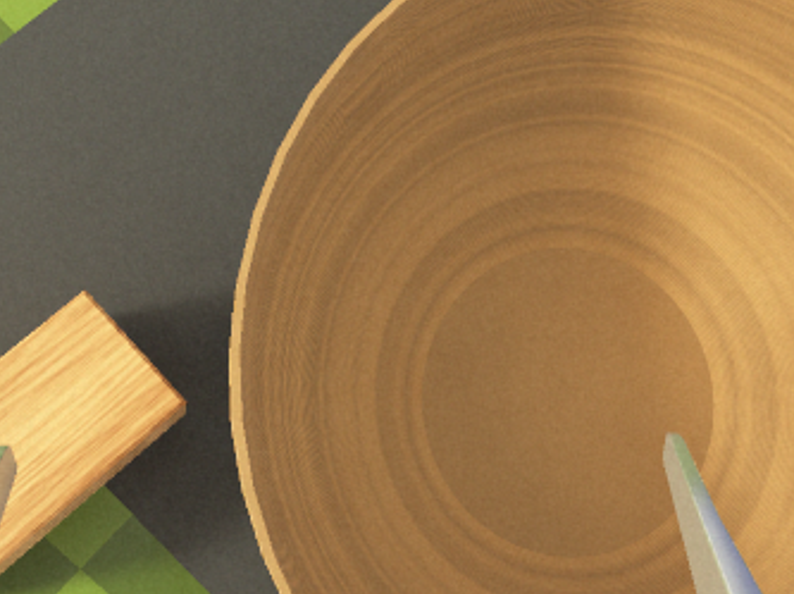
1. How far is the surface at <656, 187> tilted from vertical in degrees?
52 deg
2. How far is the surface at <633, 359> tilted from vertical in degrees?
90 deg
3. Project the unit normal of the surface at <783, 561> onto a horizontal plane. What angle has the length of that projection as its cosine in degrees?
49 deg
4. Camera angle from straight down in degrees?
16 deg
